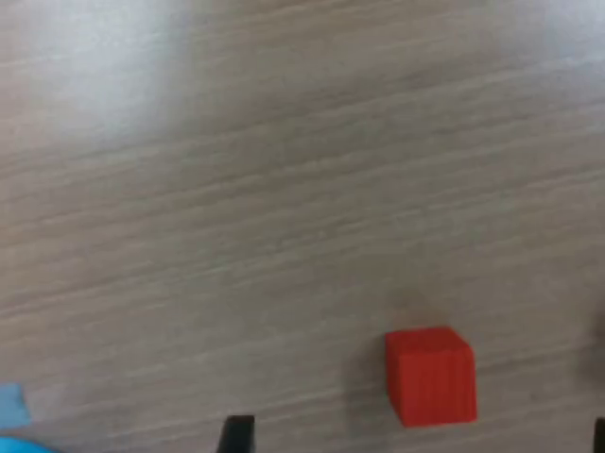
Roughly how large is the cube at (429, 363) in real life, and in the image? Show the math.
True size ≈ 3.4 cm
Endpoints: (426, 329), (436, 425)
Size in pixels = sqrt((436 - 426)^2 + (425 - 329)^2) = 97 px
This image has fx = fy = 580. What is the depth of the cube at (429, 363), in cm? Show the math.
Depth = focal length * true size / size in pixels = 580 * 3.4 / 97 = 20.3 cm
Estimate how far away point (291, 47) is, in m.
0.20
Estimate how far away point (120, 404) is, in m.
0.21
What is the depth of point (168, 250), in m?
0.21
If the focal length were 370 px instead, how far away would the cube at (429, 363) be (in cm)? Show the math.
Depth = focal length * true size / size in pixels = 370 * 3.4 / 97 = 13.0 cm
